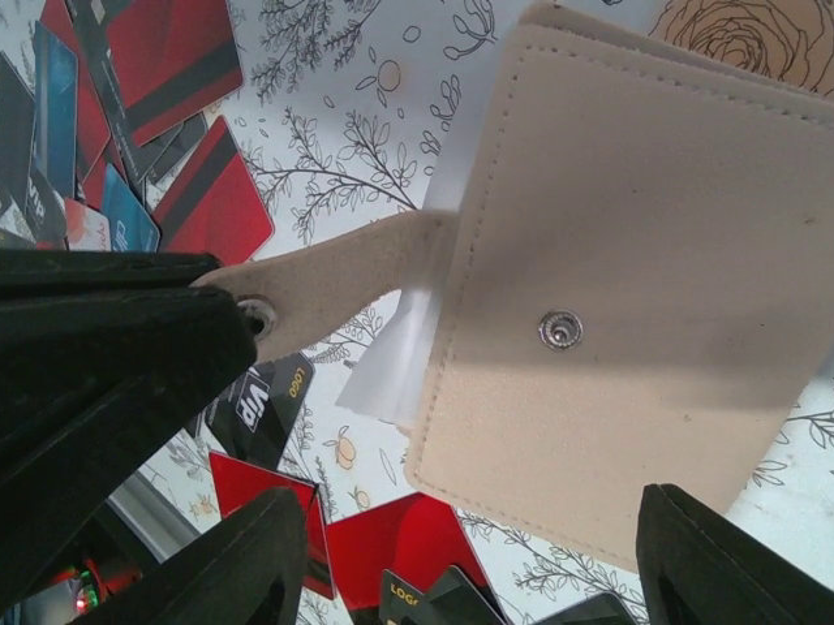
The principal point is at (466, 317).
Query: Report the vector from the camera to the small metal snap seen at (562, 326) as three numbers in mm, with axes x forward, y right, z down.
Result: (113, 19, 2)
